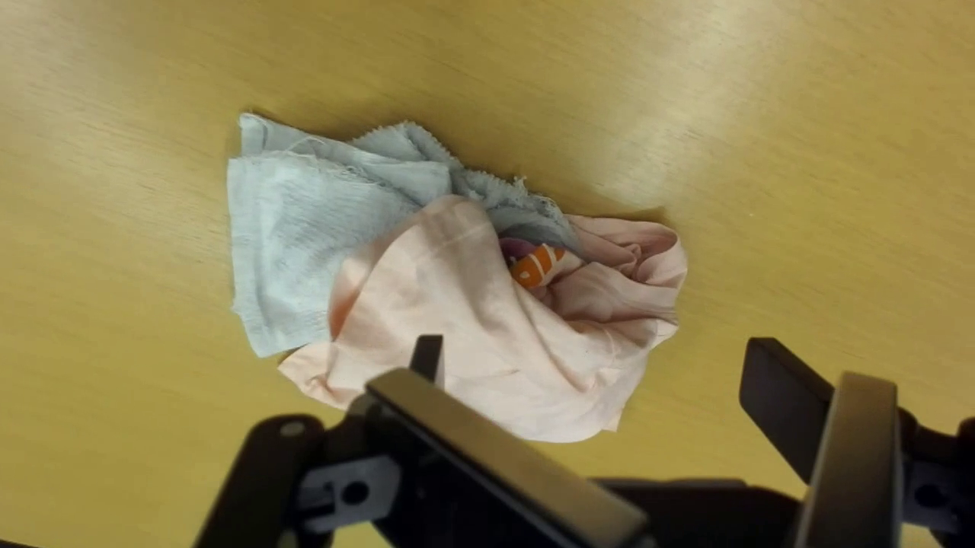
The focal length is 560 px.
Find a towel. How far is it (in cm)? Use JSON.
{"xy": [546, 351], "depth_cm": 36.7}
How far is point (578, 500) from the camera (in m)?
0.080
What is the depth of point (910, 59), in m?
0.330
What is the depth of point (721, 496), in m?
0.092
